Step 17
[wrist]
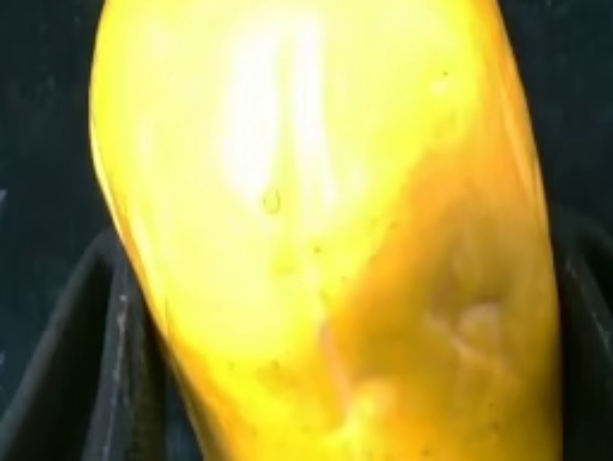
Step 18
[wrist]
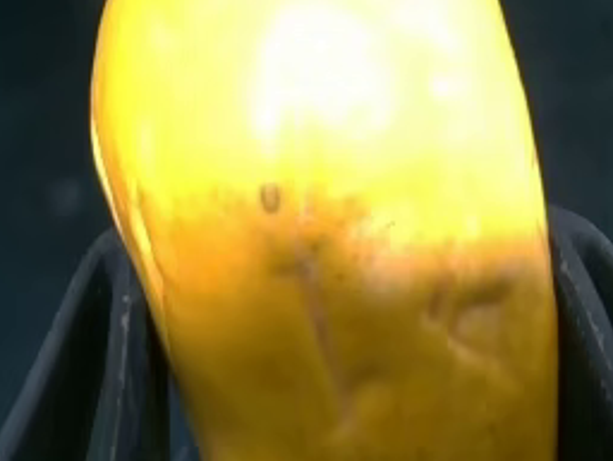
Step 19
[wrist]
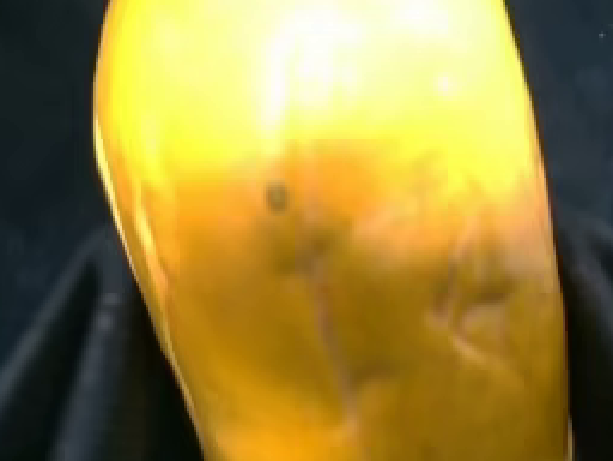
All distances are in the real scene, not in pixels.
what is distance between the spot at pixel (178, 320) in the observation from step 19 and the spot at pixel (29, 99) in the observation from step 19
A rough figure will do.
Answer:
Approx. 2 in.
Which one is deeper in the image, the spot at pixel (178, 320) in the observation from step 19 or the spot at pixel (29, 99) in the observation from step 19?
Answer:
The spot at pixel (29, 99) in the observation from step 19.
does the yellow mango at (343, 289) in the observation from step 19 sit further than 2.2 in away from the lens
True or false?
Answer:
True.
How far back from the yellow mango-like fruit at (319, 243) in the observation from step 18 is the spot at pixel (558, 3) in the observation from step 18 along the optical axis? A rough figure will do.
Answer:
Approx. 7 in.
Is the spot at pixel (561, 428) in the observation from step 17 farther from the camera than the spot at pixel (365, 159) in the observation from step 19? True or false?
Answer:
True.
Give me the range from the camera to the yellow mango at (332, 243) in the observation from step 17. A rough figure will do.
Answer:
Approx. 3 in.
